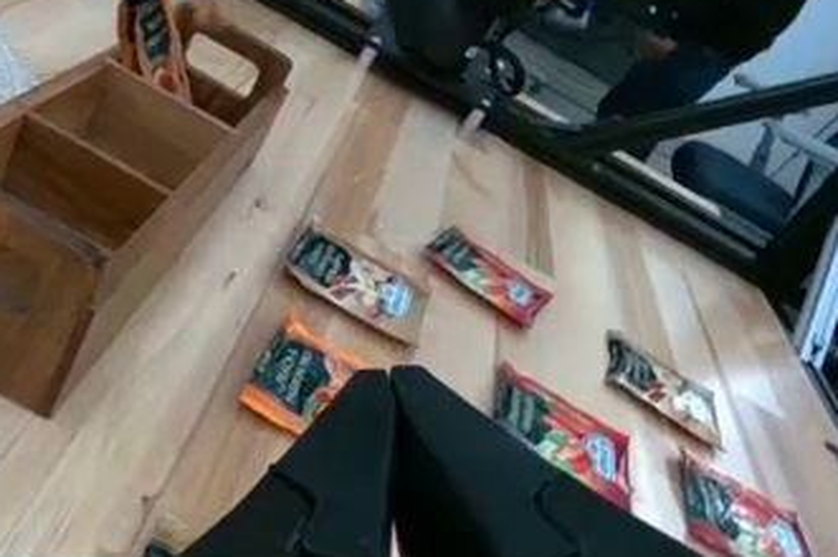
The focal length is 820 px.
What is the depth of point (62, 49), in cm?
47.6
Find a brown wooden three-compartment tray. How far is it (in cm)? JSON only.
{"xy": [24, 221], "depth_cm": 23.5}
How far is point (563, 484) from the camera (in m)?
0.071
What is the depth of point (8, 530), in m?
0.231
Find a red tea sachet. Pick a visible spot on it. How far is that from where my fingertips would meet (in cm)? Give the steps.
Where the fingertips would meet: pixel (395, 410), depth ≈ 11.0 cm
Red tea sachet: pixel (558, 431), depth ≈ 39.4 cm
Ahead = object depth - fingertip depth = 39.4 - 11.0 = 28.4 cm
Right of the fingertips ≈ 10.5 cm
Down from the fingertips ≈ 6.0 cm
Total distance = √(ahead² + right² + down²) = √(28.4² + 10.5² + 6.0²) = 30.9 cm
